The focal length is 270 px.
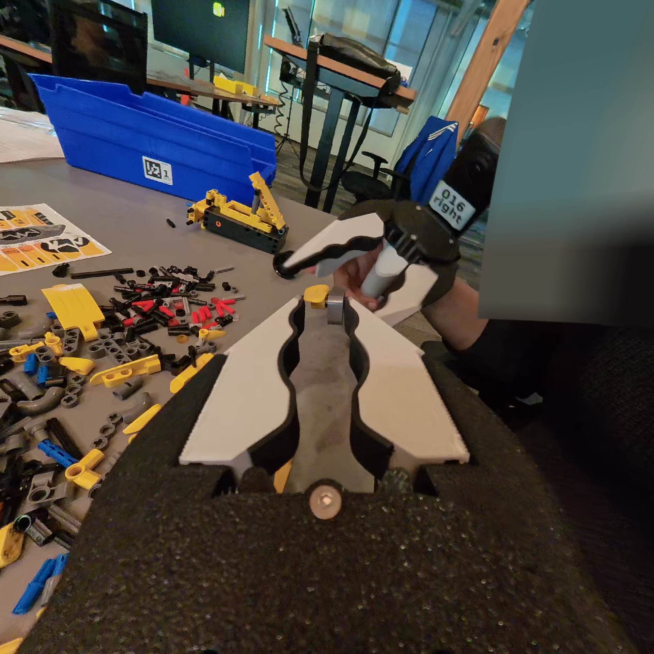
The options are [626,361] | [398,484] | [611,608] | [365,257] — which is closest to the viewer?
[398,484]

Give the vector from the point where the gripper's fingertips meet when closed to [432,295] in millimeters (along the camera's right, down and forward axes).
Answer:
(82, -10, 60)

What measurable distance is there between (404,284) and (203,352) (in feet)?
0.550

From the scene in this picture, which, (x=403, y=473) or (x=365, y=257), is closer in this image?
(x=403, y=473)

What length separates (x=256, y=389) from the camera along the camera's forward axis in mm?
81

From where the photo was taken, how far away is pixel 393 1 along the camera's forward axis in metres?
4.836

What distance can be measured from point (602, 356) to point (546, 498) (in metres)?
0.216

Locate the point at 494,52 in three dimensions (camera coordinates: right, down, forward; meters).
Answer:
(1.192, -1.949, 1.949)

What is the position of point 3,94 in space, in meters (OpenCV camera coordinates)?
(-3.105, -2.231, 2.637)

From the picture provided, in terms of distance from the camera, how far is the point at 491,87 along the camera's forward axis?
500.0cm

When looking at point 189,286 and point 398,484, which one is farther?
point 189,286

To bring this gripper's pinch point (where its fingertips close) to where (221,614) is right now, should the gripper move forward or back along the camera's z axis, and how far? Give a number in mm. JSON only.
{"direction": "back", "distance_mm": 113}

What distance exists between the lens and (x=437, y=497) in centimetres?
5.7

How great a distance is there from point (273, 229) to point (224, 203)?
0.233ft

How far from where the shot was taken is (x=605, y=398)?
0.190 meters

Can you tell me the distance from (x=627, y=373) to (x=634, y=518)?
0.283ft

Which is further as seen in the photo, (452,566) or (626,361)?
(626,361)

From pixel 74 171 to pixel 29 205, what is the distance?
5.66 inches

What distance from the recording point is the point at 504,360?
333 millimetres

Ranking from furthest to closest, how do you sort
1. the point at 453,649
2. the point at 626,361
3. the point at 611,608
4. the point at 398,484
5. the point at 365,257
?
the point at 365,257, the point at 626,361, the point at 611,608, the point at 398,484, the point at 453,649

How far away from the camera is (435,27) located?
4.887 m

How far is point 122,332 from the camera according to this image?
213 mm

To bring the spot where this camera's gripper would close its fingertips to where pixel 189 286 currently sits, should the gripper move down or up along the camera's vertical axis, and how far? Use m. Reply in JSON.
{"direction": "up", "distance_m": 0.026}

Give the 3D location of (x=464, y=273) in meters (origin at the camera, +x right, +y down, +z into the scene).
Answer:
(1.437, -0.566, 2.876)

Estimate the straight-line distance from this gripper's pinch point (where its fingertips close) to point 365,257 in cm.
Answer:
13.8

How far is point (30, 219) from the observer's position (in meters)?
0.290

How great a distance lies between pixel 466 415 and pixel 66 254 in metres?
0.360
